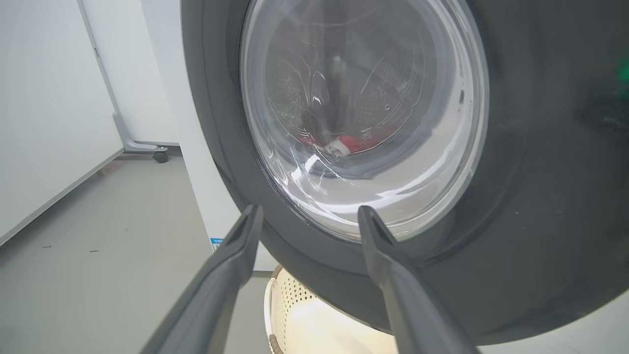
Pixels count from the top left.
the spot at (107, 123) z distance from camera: 98.6 cm.
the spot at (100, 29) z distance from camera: 83.9 cm.
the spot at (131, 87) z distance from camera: 96.7 cm.
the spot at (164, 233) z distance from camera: 73.5 cm.
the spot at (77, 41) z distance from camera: 79.8 cm.
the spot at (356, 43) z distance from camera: 35.5 cm.
